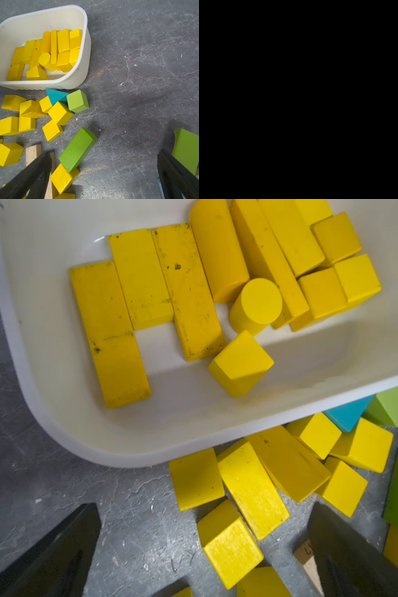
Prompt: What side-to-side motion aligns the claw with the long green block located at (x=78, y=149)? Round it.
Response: 4 cm to the left

